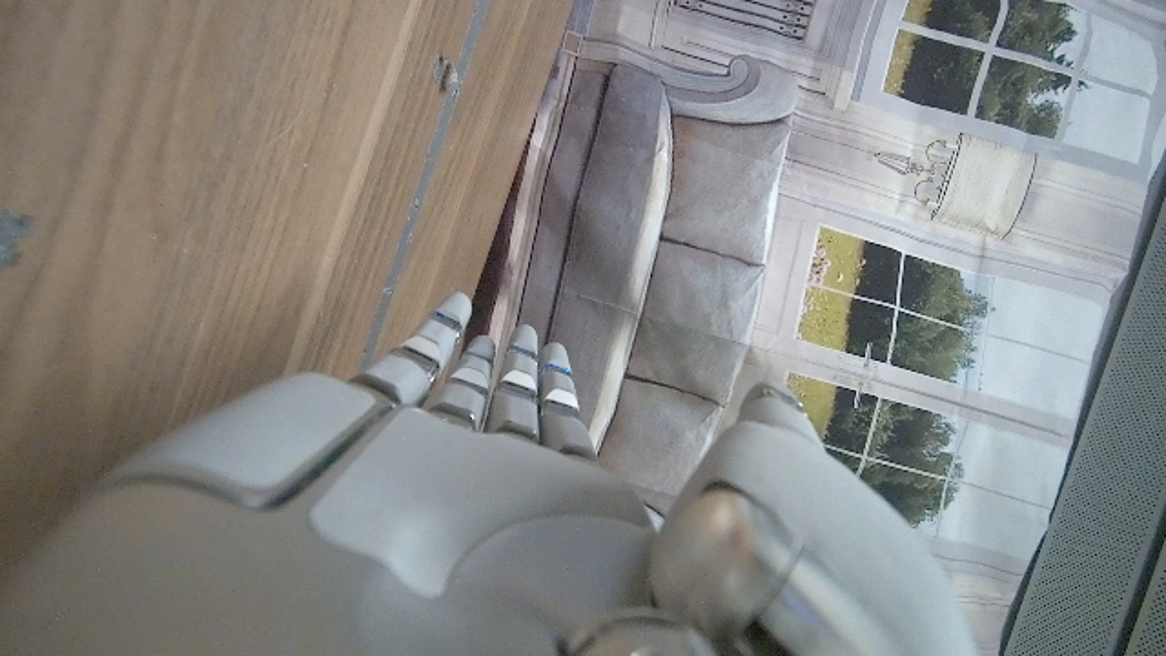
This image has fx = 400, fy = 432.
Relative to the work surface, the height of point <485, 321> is 2 centimetres.
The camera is 13 centimetres above the work surface.
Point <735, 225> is 31 centimetres above the work surface.
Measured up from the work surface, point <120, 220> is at 0 centimetres.
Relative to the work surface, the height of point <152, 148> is 0 centimetres.
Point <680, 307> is 27 centimetres above the work surface.
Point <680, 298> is 27 centimetres above the work surface.
